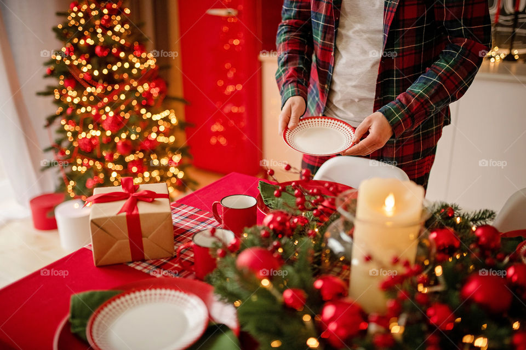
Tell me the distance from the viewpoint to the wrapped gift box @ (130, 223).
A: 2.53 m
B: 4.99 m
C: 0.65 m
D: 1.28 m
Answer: D
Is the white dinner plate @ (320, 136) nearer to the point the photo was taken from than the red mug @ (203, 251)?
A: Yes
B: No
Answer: B
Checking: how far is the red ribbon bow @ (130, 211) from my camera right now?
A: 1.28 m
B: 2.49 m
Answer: A
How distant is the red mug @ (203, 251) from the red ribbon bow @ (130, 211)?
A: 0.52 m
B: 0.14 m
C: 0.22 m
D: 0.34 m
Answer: C
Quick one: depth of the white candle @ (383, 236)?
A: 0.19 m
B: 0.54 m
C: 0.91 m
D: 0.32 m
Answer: C
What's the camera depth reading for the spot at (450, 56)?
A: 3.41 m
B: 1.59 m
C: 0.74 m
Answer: B
